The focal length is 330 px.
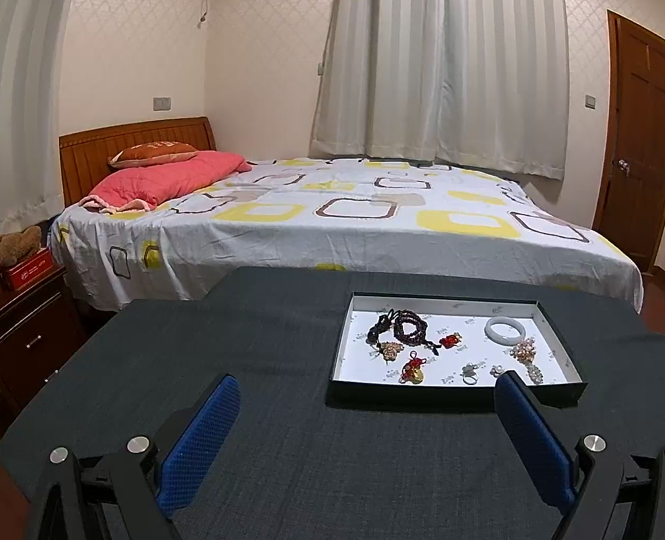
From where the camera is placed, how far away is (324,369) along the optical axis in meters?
0.410

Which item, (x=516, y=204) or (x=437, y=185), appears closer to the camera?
(x=516, y=204)

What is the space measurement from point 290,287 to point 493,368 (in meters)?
0.412

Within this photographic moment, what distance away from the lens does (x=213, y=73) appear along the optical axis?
1.968 meters

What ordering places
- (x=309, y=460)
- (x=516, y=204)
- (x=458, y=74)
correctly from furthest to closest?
(x=458, y=74)
(x=516, y=204)
(x=309, y=460)

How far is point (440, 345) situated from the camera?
426 millimetres

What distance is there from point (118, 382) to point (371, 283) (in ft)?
1.644

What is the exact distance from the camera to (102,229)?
0.911 metres

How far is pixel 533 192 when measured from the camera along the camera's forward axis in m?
1.821

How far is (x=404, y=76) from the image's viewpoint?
1.690 meters

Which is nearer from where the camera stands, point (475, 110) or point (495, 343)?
point (495, 343)

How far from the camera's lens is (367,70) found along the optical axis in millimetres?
1762

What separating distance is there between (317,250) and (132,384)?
0.500 metres

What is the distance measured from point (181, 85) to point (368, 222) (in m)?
1.904

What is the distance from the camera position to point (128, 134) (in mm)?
1407

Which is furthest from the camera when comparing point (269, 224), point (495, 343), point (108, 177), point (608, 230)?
point (608, 230)

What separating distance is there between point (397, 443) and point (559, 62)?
7.532 ft

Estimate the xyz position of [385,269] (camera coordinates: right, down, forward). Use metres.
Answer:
(0.118, -0.001, 0.722)

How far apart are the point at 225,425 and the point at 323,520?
207mm

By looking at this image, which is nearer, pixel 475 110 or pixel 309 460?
pixel 309 460

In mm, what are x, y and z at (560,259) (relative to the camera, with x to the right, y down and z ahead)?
(524, -32, 621)

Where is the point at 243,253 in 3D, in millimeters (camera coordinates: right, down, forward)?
(-224, -43, 796)

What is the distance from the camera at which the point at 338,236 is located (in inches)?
29.33
